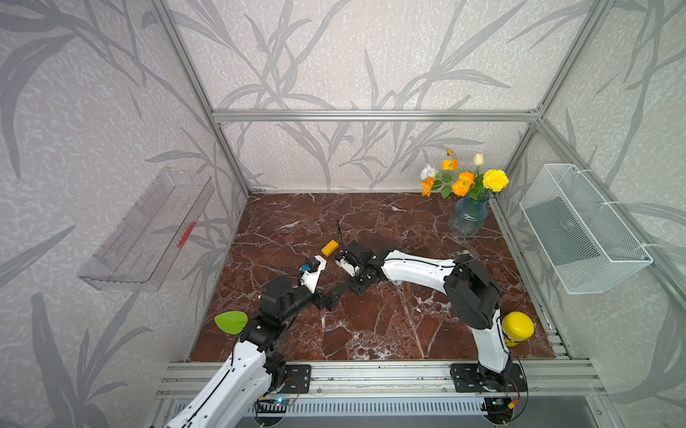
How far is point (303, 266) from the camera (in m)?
0.637
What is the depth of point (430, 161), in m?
1.152
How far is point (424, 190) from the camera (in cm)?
92.3
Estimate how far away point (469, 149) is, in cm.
111.4
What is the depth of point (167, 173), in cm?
77.5
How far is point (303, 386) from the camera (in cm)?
73.6
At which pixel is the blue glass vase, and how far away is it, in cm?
(469, 216), 99.0 cm
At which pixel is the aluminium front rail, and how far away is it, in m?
(327, 379), 0.761 m
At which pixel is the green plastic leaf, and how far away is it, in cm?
(225, 320), 85.0 cm
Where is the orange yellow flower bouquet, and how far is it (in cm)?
(477, 184), 88.4 cm
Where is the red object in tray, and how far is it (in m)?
(183, 240), 0.674 m
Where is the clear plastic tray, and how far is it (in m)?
(162, 214), 0.760 m
